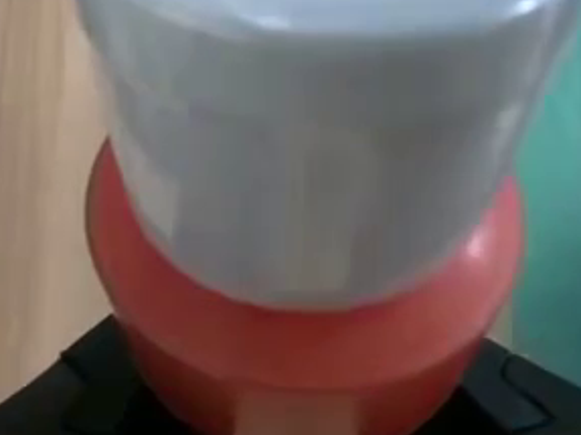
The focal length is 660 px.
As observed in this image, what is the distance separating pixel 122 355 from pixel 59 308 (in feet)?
0.466

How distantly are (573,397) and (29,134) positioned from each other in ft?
0.668

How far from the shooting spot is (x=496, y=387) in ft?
0.235

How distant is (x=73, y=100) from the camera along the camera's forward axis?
234 millimetres

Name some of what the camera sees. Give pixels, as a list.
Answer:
- pale cap [322,102]

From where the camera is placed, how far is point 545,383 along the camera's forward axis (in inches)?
2.89

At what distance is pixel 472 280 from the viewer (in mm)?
56

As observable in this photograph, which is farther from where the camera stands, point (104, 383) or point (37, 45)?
point (37, 45)

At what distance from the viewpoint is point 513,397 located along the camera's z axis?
0.229 feet

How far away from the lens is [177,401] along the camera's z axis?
6.5cm

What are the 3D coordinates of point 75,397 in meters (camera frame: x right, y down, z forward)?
(-0.021, 0.018, 0.064)

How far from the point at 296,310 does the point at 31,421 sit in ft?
0.089

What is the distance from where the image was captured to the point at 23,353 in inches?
7.82

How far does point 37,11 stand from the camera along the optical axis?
247 mm

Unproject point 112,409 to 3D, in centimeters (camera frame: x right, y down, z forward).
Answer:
(-1.7, 1.8, 6.2)

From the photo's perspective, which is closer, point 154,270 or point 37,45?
point 154,270

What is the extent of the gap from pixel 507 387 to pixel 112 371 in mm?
42
